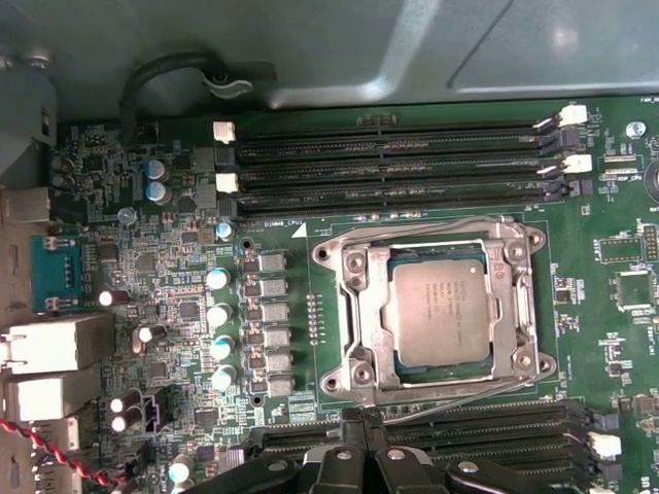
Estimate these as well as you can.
1. Guess how far the thin silver cpu cover at <511, 300> is from the lens. Roughly is fine.
Approx. 17 centimeters.
2. Report the depth value at pixel <217, 224>. Roughly is fine.
Approx. 17 centimeters.
3. Give the depth of the silver-grey square cpu at <438, 312> relative to the camera. Roughly is fine.
Approx. 17 centimeters.
4. I'd like the distance from the camera to pixel <101, 428>. Roughly is fine.
Approx. 17 centimeters.
